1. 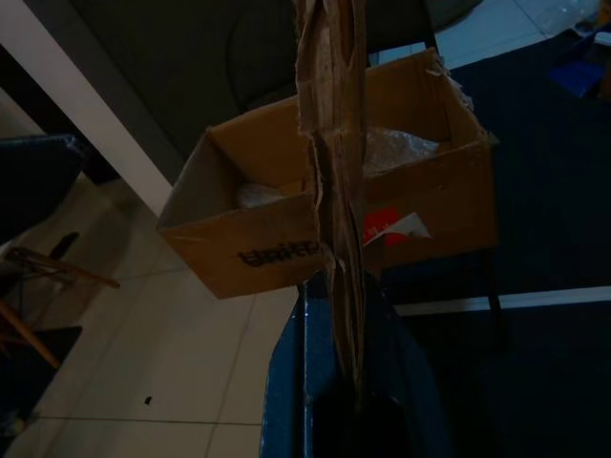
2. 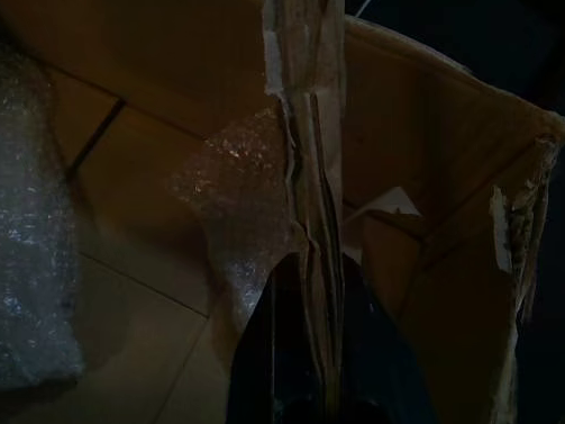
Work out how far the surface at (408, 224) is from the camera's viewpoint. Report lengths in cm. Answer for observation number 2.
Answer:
26.1 centimetres.
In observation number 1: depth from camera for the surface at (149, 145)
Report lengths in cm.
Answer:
107.1 centimetres.
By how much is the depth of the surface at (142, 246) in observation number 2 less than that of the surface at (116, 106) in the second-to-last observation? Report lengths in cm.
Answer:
74.8 centimetres.
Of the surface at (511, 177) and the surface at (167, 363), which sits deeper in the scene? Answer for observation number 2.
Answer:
The surface at (167, 363).
